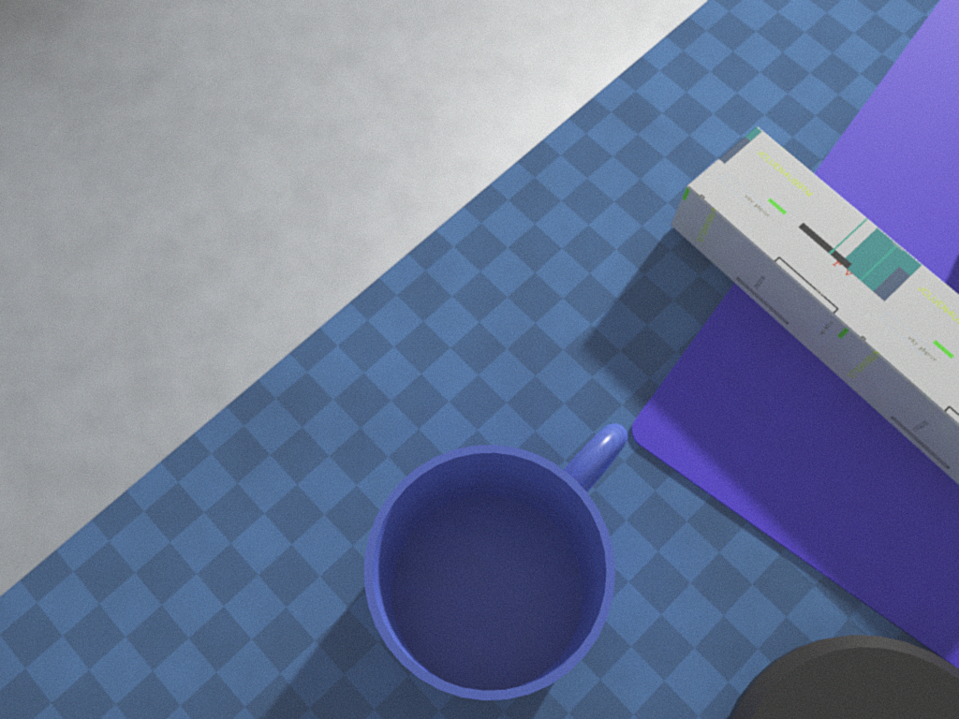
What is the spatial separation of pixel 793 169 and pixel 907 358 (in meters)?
0.099

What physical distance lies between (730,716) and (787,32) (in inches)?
13.82

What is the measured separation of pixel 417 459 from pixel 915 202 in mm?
278

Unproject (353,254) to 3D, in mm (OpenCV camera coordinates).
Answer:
(-199, -166, 1441)

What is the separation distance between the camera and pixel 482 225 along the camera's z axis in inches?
17.84

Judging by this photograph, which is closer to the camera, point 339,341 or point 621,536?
point 621,536

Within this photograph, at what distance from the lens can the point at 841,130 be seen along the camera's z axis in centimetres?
47.3

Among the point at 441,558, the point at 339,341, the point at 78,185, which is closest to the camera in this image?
the point at 441,558

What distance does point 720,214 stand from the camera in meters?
0.411

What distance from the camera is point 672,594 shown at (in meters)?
0.392

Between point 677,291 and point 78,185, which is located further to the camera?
point 78,185

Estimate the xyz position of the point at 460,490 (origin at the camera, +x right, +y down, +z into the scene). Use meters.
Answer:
(-0.008, 0.055, 0.384)

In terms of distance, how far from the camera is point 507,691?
0.304m

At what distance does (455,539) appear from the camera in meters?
0.396

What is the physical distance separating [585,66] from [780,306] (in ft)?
4.071

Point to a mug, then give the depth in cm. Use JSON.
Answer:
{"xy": [494, 567], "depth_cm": 39.2}

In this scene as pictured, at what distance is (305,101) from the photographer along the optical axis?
154.0 centimetres

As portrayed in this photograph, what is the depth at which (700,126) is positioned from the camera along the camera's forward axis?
1.553 feet
